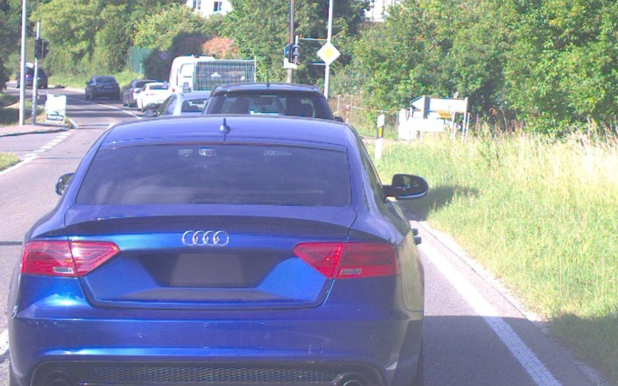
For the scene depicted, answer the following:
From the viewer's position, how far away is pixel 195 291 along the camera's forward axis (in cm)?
823

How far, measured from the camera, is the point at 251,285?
8.24 m

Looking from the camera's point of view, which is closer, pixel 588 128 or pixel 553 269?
pixel 553 269

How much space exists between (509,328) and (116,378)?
5633 millimetres

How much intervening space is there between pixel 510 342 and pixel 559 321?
1.30 meters

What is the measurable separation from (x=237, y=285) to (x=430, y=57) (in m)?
59.7

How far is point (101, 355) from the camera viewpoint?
8.09 metres

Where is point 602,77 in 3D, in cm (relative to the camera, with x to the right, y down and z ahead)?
(509, -200, 3542)

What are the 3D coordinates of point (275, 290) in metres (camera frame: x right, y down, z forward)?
(-0.13, 0.38, 8.16)

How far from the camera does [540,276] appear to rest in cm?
1579

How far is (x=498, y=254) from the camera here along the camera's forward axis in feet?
61.5

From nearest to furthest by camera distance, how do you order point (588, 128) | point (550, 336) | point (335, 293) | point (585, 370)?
point (335, 293) → point (585, 370) → point (550, 336) → point (588, 128)

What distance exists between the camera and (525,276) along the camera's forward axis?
53.7 feet

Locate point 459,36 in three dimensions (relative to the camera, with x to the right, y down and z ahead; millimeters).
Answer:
(5083, -5258, 69059)

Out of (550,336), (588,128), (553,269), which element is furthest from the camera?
(588,128)

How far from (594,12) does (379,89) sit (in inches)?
1587

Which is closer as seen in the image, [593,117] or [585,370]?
[585,370]

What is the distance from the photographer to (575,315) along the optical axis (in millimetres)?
13475

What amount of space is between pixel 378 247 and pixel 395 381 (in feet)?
1.76

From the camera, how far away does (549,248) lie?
17.4 meters

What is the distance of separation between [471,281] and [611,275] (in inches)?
75.5

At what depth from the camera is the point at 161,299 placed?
821 cm

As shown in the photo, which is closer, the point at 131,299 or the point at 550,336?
the point at 131,299
